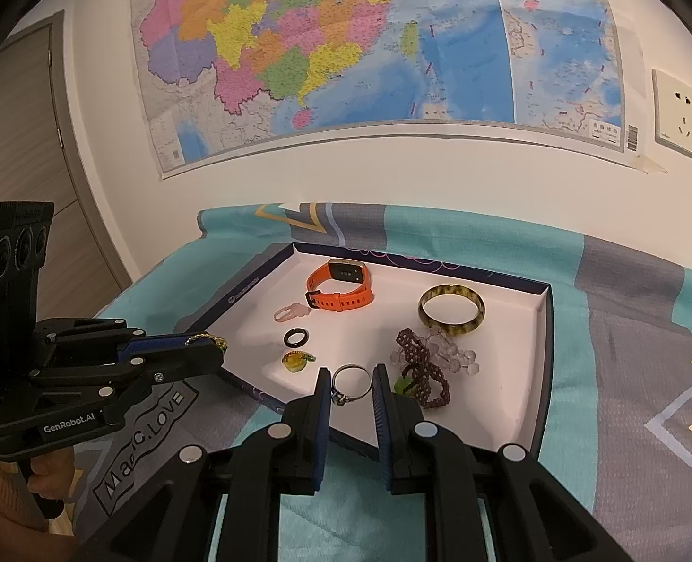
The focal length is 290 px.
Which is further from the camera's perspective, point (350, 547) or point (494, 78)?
point (494, 78)

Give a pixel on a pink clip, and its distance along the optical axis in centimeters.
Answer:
[291, 312], 28.4 centimeters

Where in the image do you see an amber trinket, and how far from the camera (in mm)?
(296, 362), 225 mm

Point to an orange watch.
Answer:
[341, 285]

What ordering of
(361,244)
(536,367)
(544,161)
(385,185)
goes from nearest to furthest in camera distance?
(536,367)
(544,161)
(385,185)
(361,244)

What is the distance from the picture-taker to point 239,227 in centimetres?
52.2

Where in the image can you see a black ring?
[296, 338]

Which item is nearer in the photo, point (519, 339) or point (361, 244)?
point (519, 339)

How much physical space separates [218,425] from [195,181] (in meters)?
0.56

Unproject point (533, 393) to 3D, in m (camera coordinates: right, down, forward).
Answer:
(0.134, 0.077, 0.163)

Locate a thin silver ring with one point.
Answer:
(350, 383)

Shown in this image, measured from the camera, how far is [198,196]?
58.9cm

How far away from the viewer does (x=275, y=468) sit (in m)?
0.06

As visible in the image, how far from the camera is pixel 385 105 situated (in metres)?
0.30

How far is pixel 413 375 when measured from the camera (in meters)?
0.19

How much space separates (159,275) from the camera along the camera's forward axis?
44.5 centimetres

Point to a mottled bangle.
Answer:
(452, 311)

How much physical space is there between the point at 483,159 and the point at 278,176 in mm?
313

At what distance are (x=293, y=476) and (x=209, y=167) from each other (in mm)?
599

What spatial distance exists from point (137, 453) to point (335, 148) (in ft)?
1.38

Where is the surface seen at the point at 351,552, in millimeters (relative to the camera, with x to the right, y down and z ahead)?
(2, 149, 107)

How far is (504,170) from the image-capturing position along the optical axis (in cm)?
27.6

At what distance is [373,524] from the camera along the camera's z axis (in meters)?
0.12
